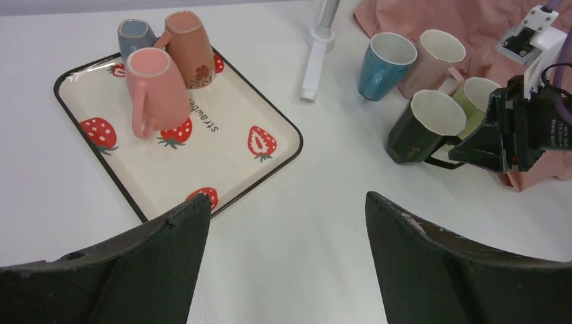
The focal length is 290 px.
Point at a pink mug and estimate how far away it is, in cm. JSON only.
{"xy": [156, 84], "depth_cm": 38.7}
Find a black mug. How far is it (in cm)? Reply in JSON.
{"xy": [432, 116], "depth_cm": 45.5}
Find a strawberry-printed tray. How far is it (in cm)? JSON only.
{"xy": [213, 158], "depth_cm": 44.6}
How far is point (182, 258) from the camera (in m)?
0.108
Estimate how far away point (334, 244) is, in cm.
40.7
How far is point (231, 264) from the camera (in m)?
0.374
